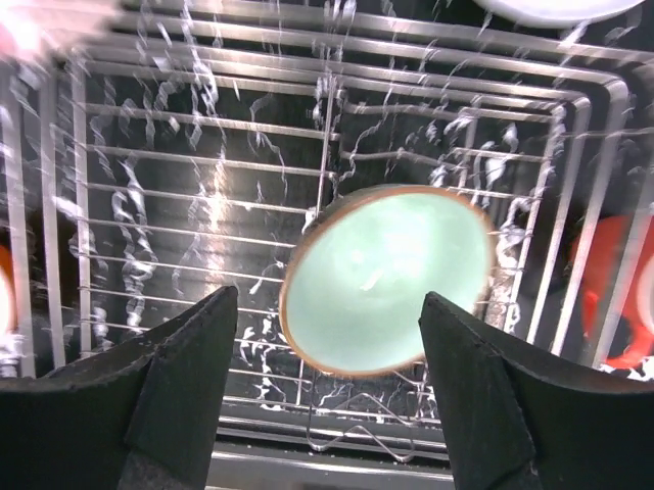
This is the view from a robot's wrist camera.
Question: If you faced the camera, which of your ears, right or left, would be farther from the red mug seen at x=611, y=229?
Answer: right

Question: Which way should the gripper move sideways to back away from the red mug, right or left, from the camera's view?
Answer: left

